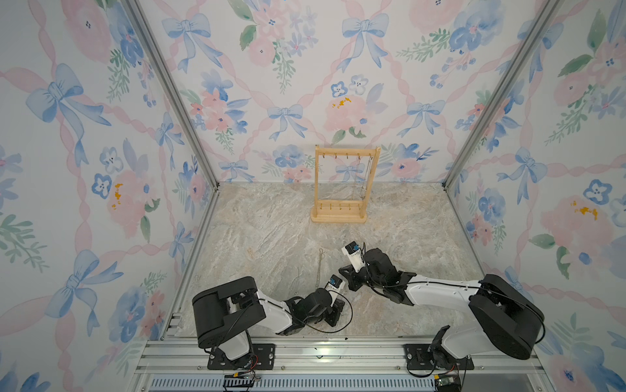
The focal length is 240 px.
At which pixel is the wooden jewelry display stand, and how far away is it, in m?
(324, 211), 1.113 m
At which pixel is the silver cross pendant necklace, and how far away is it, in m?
(357, 170), 1.243 m
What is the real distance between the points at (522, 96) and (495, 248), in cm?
54.5
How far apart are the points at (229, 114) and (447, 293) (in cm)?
96.3
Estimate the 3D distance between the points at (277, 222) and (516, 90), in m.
1.016
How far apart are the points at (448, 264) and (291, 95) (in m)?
0.897
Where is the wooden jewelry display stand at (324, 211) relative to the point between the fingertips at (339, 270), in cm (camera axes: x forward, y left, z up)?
24.0, 4.4, 21.2
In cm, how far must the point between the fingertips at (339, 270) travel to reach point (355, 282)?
10.7
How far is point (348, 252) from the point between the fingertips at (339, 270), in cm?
11.9
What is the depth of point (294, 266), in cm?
95.5
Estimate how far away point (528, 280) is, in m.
0.839
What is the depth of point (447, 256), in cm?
98.4
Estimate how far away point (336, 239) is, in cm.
103.1
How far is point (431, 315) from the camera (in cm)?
84.1
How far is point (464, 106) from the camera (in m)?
0.956
